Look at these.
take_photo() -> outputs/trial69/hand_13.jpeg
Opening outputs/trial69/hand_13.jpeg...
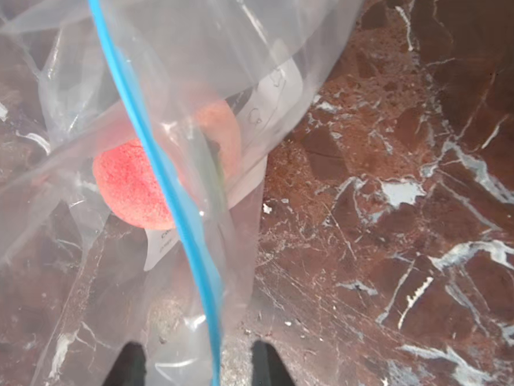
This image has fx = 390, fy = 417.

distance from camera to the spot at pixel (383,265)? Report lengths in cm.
24.5 centimeters
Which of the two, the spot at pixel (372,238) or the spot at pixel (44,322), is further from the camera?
The spot at pixel (44,322)
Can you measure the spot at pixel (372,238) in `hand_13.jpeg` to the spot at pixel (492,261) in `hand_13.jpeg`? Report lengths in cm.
5.8 centimeters
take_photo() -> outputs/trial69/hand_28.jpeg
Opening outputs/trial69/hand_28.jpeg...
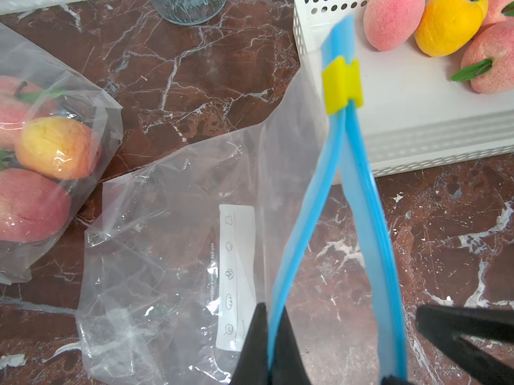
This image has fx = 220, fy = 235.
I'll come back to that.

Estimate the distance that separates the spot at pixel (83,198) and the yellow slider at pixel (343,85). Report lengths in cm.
32.0 centimeters
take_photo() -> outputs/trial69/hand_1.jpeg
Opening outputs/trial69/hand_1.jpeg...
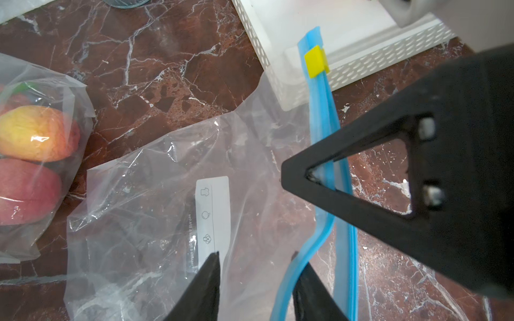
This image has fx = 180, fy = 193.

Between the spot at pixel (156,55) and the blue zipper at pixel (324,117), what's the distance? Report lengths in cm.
30.8 centimeters
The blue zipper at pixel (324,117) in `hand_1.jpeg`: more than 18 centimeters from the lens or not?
No
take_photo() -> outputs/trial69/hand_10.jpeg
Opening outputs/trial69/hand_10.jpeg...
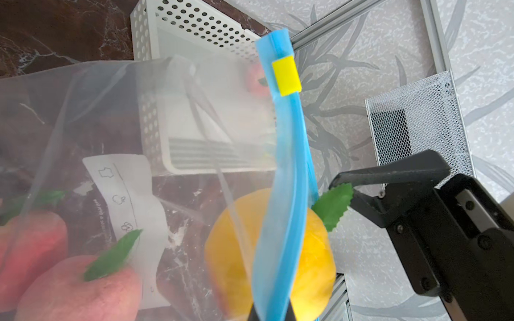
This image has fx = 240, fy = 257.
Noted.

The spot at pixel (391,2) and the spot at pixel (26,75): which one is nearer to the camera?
The spot at pixel (26,75)
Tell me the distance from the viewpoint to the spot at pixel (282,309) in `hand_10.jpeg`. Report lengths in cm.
7.3 centimeters
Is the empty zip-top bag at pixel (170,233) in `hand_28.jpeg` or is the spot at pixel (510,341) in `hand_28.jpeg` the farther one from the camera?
The empty zip-top bag at pixel (170,233) in `hand_28.jpeg`
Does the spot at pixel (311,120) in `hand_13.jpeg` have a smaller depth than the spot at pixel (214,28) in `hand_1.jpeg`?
Yes
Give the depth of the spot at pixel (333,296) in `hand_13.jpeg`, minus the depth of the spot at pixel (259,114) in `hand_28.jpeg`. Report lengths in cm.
-5.0 centimeters
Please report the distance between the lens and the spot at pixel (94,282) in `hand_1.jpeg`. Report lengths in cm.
23.0 centimeters
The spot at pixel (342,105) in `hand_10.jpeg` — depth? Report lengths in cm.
74.7 centimeters
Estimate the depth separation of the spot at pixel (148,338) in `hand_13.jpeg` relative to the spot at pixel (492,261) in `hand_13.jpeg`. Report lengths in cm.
4.8 centimeters
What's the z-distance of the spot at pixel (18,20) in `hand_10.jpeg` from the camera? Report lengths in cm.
29.3 centimeters
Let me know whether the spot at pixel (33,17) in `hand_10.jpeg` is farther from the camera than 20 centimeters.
Yes
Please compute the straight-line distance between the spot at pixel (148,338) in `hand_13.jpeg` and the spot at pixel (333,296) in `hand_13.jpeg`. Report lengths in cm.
13.0 centimeters
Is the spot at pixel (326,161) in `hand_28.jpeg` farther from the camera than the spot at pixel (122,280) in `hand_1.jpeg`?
No
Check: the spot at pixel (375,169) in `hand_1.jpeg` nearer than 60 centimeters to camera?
Yes
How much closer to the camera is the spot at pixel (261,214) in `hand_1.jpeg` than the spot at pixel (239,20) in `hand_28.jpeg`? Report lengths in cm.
9.9 centimeters
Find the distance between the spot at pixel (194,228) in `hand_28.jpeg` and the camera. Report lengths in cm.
26.6 centimeters
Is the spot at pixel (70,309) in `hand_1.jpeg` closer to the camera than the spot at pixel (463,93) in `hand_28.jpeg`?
Yes
